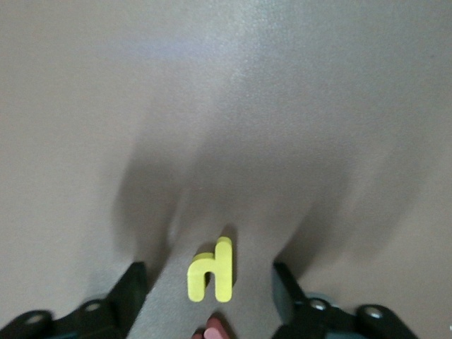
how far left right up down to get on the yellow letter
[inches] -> Right by 0.3 in; up by 0.6 in.
